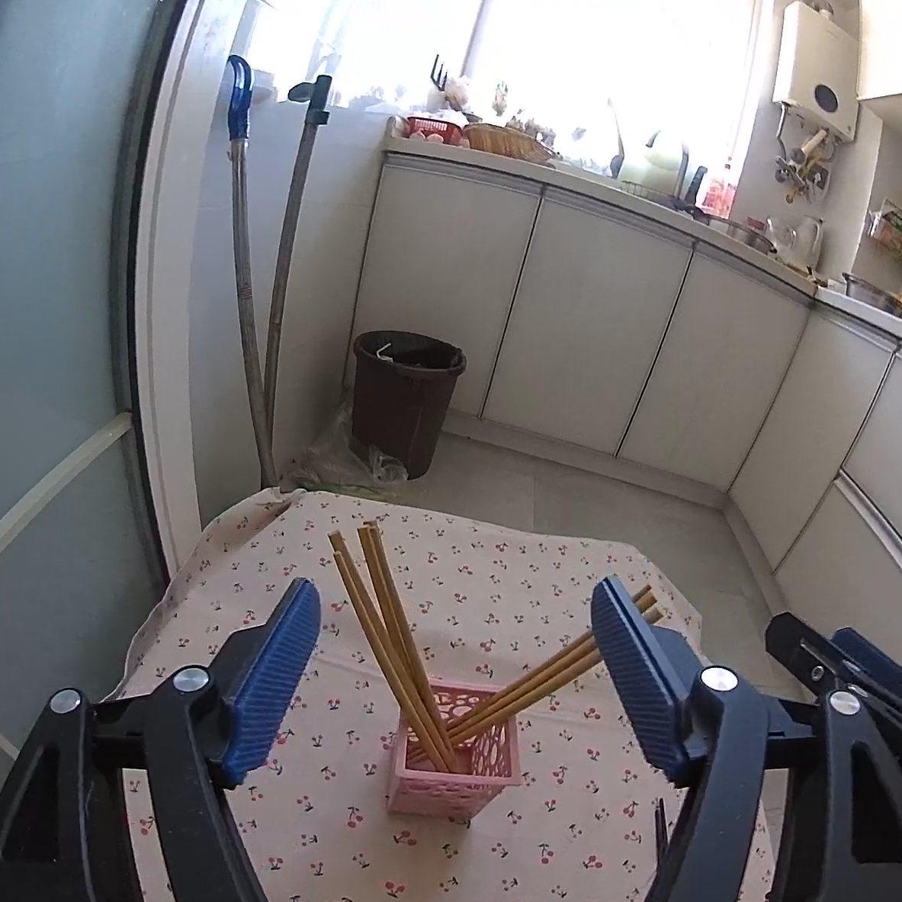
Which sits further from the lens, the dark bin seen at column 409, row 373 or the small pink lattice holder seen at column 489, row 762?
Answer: the dark bin
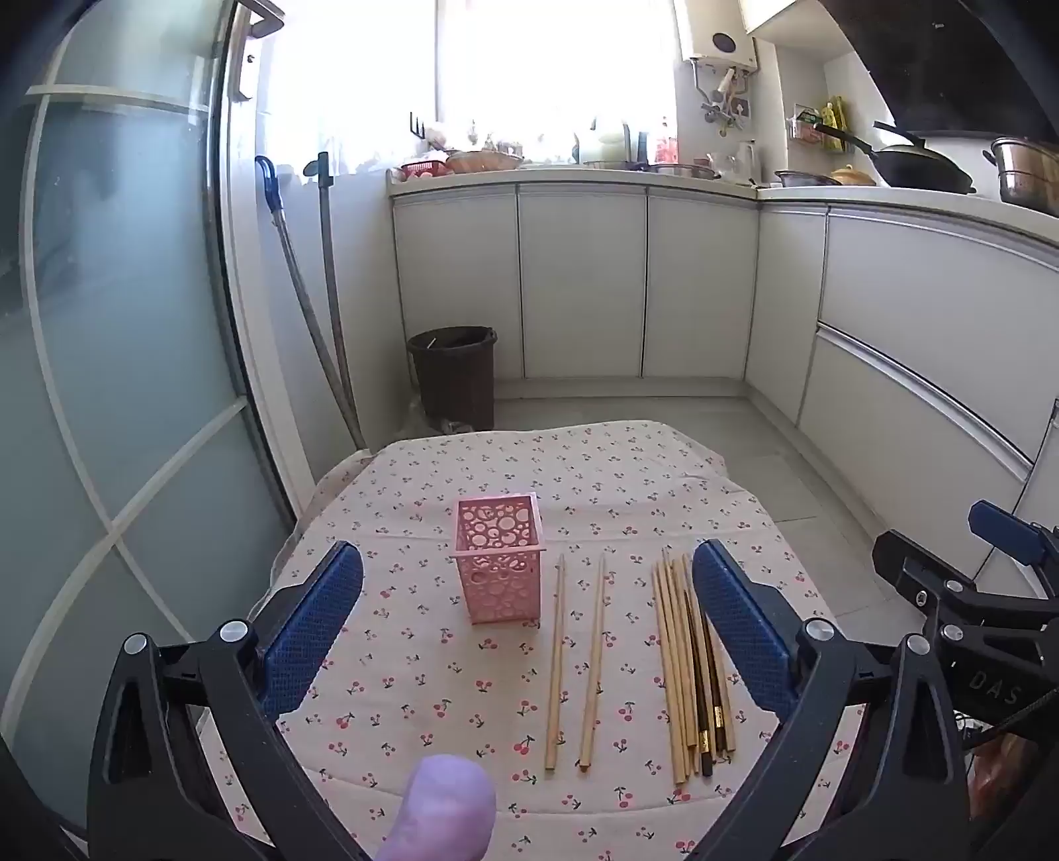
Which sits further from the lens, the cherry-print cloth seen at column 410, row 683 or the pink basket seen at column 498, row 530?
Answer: the pink basket
